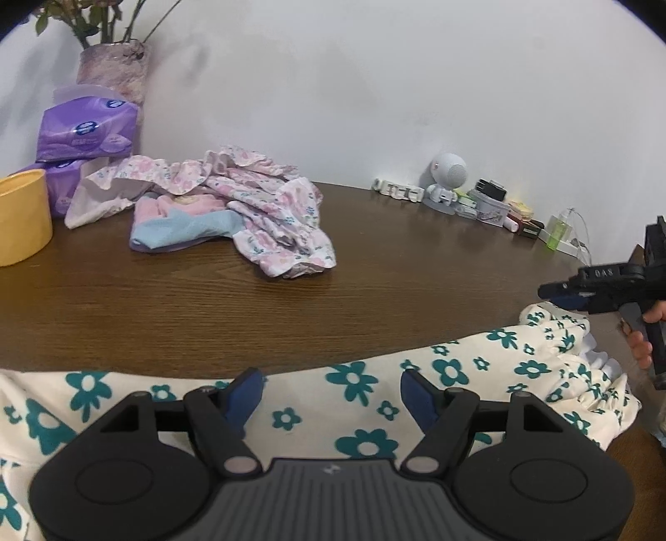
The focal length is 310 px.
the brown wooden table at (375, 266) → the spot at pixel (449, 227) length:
11 inches
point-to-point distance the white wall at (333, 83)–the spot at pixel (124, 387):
23 inches
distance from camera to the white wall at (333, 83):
19 inches
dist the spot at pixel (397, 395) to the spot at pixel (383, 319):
3 inches
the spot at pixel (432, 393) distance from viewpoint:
4 inches
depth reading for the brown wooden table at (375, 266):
13 inches
